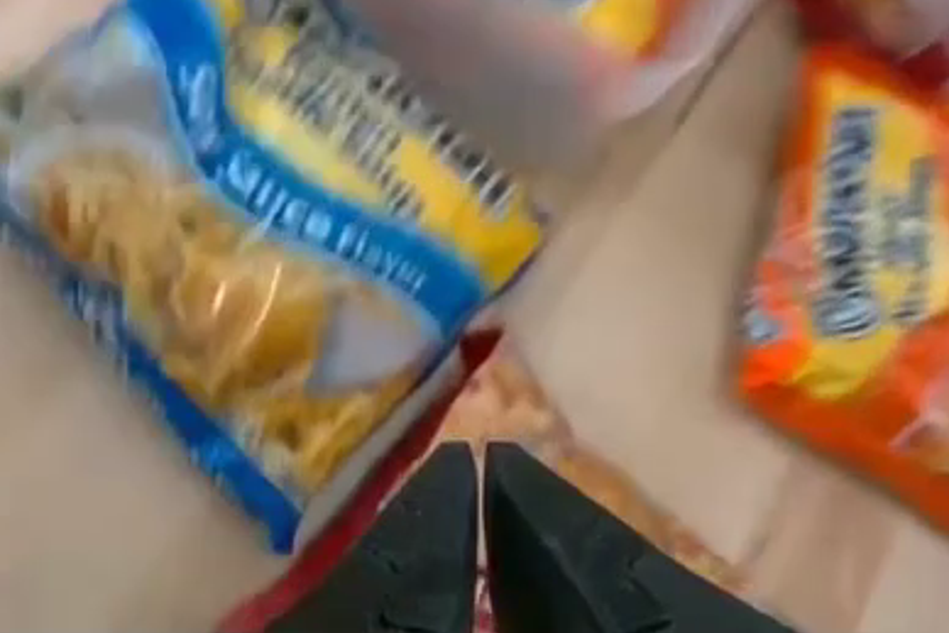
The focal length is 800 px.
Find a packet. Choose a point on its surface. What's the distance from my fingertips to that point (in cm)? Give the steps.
Where the fingertips would meet: pixel (481, 476), depth: about 11.0 cm
Packet: pixel (272, 228), depth: about 18.3 cm
Forward = object depth - fingertip depth = 18.3 - 11.0 = 7.3 cm
Right of the fingertips: about -4.1 cm
Down from the fingertips: about -4.4 cm
Distance = sqrt(forward^2 + right^2 + down^2) = sqrt(7.3^2 + (-4.1)^2 + (-4.4)^2) = 9.5 cm
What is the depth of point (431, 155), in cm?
20.3
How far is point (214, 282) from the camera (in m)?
0.177
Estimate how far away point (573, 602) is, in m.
0.066
